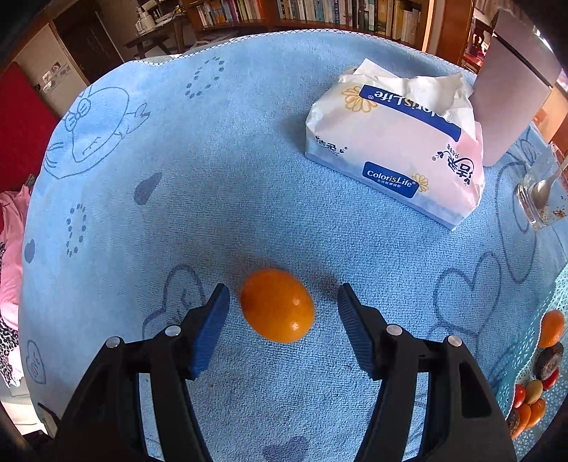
[request] From where this photo was taken, how far away is the point at (358, 304)? In inches, please. Digits only.
[reply] 3.7
[request] From where this photo was taken, how far away is the point at (443, 133)? In inches, please. Digits only.
[reply] 3.8
[request] From where this photo was taken, how far away is the point at (418, 354)? In inches, please. Digits only.
[reply] 2.3
[request] From where this photo was taken, how far away is the point at (370, 389)? In inches, please. Digits only.
[reply] 4.1
[request] From where this photo was taken, how far away is the point at (201, 256)? In inches, please. Digits only.
[reply] 5.8
